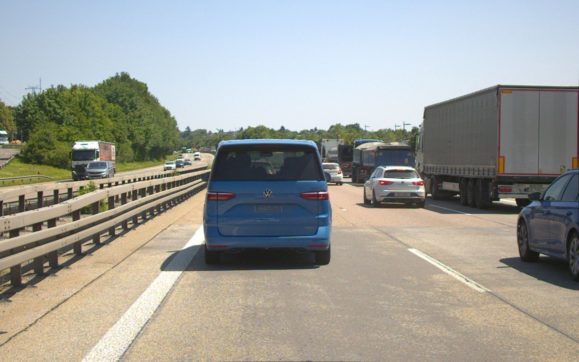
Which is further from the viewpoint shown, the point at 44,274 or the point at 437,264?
the point at 437,264

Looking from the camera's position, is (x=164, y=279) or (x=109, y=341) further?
(x=164, y=279)

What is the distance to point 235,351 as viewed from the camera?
27.2 ft

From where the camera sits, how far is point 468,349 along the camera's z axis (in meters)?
8.56

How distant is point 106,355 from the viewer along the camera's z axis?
27.0ft

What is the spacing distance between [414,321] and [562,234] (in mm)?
4842

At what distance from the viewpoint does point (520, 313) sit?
10.5 metres

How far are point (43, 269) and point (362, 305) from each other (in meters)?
5.16

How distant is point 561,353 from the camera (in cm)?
828

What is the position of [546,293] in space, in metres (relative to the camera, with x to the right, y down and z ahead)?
(3.02, 1.35, 12.05)

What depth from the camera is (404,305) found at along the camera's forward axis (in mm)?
11055

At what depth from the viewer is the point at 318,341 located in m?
8.79

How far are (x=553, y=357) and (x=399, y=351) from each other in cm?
121

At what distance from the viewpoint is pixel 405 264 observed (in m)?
15.4

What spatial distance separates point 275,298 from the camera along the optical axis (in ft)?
38.2

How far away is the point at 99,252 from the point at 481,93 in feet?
68.0

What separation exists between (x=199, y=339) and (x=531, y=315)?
3.55 metres

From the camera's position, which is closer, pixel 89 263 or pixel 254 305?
pixel 254 305

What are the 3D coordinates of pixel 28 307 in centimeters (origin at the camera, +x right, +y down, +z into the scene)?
(-280, 139, 1117)

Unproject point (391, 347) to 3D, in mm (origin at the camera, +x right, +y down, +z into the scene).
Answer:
(844, 1369, 8388)

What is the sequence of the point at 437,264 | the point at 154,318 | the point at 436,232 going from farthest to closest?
the point at 436,232 > the point at 437,264 > the point at 154,318

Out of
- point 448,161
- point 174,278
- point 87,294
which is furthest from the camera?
point 448,161

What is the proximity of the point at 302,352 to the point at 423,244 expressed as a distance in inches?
438
